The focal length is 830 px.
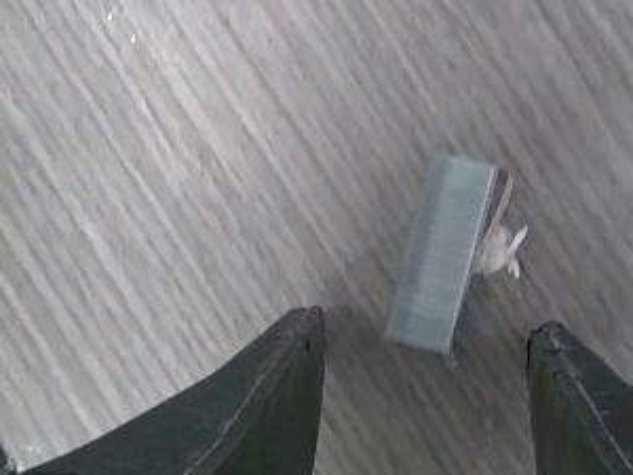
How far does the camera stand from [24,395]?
16.6 cm

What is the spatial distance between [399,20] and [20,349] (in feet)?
0.311

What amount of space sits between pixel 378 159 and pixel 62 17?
6.5 centimetres

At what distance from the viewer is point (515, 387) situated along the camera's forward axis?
14.9cm

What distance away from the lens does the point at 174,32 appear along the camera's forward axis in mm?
158

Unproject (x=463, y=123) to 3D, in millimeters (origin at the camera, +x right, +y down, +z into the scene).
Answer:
(27, -21, 149)

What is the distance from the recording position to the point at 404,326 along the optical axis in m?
0.152

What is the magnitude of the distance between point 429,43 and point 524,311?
0.170ft

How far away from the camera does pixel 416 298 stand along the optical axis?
15.2cm

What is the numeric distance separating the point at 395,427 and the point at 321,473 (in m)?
0.017

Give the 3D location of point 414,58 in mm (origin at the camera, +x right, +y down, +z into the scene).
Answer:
(18, -33, 150)

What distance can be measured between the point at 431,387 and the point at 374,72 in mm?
59

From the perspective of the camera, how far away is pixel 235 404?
0.337ft

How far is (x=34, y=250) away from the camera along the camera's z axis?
0.540 feet

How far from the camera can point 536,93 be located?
0.146 m

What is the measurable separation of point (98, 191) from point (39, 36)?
0.101ft

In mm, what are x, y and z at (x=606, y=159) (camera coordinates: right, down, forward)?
(53, -14, 144)

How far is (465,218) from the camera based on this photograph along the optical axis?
14.9 cm
